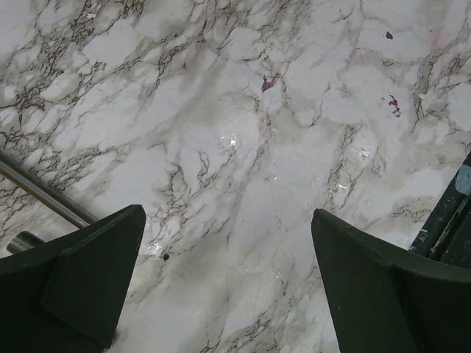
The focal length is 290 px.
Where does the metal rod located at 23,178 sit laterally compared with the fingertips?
My estimate is 17 centimetres left.
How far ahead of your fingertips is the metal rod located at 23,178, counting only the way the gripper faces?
8 centimetres or so.
